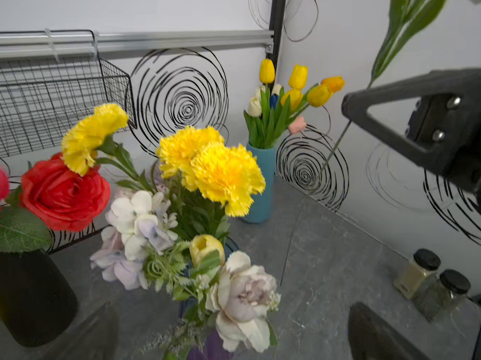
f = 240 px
For my lab report, what is the width of the yellow carnation at x=228, y=178? 6.0 centimetres wide.
What's the range from the camera to the vase at x=28, y=293? The vase at x=28, y=293 sits about 36.7 centimetres away.
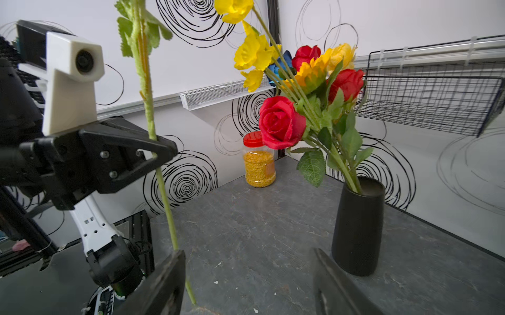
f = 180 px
What's the range from the camera to the black vase at x=360, y=215? The black vase at x=360, y=215 sits about 34.2 centimetres away.
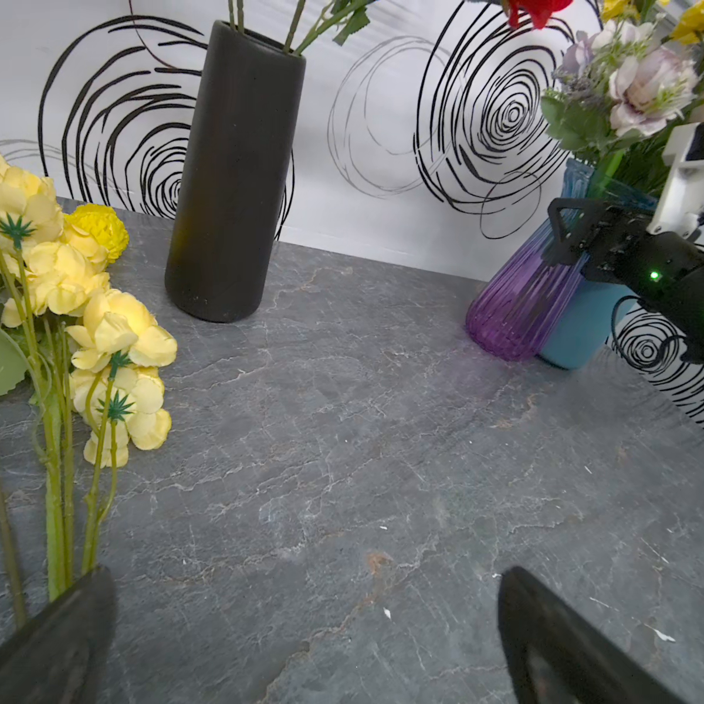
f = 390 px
What's the range from the camera to the yellow carnation at x=95, y=218? The yellow carnation at x=95, y=218 sits about 36.4 centimetres away.
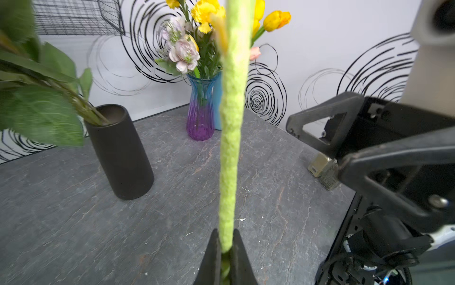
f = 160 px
What's the range from the camera to the black vase at x=117, y=144? The black vase at x=117, y=144 sits about 30.3 centimetres away.
